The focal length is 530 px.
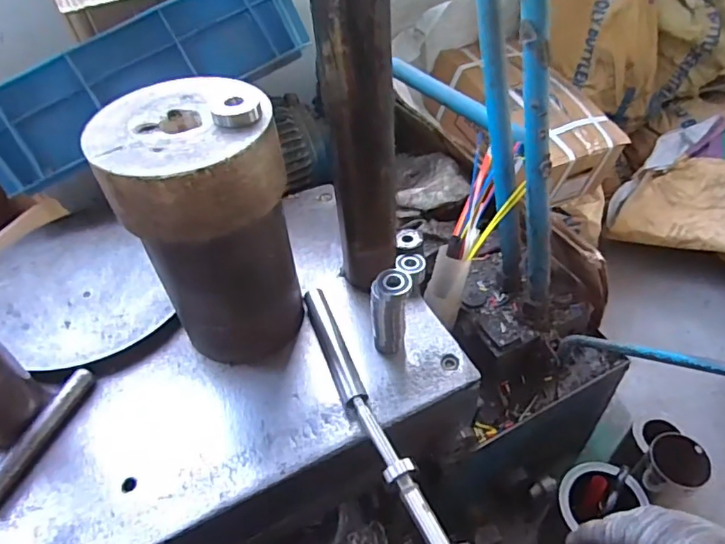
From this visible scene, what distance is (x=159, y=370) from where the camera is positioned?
1.905ft

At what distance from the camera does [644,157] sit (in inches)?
52.50

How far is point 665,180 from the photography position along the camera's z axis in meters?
1.23

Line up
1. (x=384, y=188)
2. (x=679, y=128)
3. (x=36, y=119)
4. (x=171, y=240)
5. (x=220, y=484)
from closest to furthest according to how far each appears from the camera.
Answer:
(x=171, y=240)
(x=220, y=484)
(x=384, y=188)
(x=36, y=119)
(x=679, y=128)

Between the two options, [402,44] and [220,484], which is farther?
[402,44]

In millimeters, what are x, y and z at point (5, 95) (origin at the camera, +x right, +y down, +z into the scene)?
(-424, -210, 657)

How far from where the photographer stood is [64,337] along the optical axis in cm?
59.6

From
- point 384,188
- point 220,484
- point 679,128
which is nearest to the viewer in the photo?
point 220,484

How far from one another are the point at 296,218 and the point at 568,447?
613 millimetres

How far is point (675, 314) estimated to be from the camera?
3.836 ft

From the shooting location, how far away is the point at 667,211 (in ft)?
3.82

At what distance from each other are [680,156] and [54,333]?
133.4cm

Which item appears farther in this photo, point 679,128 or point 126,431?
point 679,128

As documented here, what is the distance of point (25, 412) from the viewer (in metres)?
0.52

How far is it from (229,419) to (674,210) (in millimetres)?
1076

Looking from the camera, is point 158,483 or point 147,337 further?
point 147,337

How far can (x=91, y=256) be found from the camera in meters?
0.68

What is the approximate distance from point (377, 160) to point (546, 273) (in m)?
0.27

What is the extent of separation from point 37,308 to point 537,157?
1.905ft

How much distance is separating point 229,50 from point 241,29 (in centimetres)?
3.1

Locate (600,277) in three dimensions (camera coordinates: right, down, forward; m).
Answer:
(0.320, 0.007, 0.703)

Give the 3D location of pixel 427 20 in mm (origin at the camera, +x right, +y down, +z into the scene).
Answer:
(133, -513, 1086)

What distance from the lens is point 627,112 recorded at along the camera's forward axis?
1.23 metres
